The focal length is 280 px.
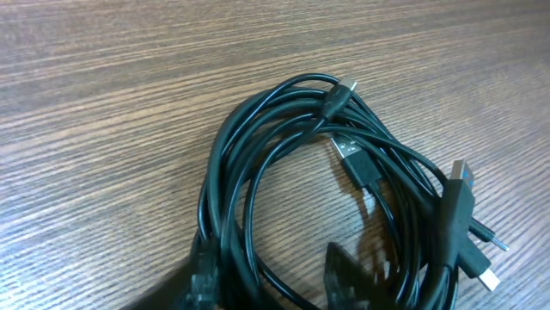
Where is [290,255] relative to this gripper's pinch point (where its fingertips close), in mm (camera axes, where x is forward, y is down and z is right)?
(22, 8, 7)

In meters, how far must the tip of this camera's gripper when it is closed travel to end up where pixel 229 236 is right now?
0.016

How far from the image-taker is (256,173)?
0.116 m

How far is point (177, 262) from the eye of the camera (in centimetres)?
10.5

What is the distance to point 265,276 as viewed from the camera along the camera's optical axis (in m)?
0.105

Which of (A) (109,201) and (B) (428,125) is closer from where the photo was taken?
(A) (109,201)

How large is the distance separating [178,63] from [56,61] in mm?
52

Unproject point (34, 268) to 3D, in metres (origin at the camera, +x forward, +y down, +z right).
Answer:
(0.094, 0.038, -0.082)

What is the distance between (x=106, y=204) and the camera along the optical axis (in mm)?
107

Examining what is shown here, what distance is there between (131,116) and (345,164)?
10.1 centimetres

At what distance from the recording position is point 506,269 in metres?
0.141

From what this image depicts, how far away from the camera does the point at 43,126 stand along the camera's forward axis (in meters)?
0.112

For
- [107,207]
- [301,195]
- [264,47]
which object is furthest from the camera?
[264,47]

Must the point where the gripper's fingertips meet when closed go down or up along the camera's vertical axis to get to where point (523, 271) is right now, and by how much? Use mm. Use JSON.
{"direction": "down", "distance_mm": 26}

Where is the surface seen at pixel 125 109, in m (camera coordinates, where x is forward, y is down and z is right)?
(0.123, -0.020, -0.066)

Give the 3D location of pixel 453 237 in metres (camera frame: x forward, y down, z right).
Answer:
(0.105, 0.031, 0.068)

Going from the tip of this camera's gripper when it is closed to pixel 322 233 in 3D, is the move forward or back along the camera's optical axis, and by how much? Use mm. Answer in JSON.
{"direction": "forward", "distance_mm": 29}

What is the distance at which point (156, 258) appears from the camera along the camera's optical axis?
0.104 m

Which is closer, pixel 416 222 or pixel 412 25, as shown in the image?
pixel 416 222

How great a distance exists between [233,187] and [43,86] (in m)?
0.093

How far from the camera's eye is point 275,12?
169 millimetres

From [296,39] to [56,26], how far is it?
12.1 centimetres

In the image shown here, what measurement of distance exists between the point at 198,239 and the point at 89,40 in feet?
0.353

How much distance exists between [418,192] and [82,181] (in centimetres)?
14.1

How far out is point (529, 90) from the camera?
20.6cm

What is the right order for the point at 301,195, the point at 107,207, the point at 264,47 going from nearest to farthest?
the point at 107,207 → the point at 301,195 → the point at 264,47

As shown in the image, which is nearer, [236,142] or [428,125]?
[236,142]
